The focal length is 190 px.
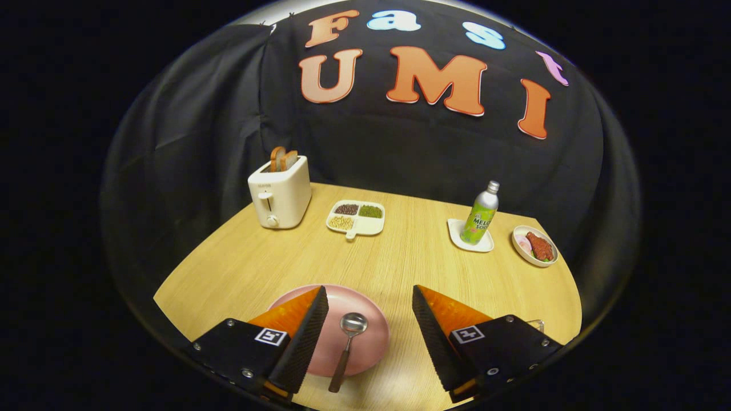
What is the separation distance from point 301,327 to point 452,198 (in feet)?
2.526

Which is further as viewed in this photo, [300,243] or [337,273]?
[300,243]

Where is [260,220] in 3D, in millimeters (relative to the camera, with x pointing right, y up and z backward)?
(-314, -23, -473)

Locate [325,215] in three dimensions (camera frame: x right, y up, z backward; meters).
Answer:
(-0.143, -0.009, -0.585)

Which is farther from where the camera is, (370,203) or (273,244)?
(370,203)

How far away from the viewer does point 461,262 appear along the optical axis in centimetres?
40.8

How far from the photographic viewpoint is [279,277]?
34.8cm

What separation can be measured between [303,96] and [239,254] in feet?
2.585

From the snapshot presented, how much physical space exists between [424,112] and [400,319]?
0.722m

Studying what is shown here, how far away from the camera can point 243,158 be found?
30.16 inches

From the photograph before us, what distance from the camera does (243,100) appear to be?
0.598m

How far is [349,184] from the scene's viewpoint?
85.8cm

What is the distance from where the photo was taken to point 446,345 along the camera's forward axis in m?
0.063

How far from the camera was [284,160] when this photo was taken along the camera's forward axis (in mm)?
454

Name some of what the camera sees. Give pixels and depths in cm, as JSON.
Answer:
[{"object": "table", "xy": [399, 257], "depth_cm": 43.2}]

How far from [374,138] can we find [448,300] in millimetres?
721

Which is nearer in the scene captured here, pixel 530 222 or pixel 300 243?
pixel 300 243

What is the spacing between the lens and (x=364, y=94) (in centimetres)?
59.6
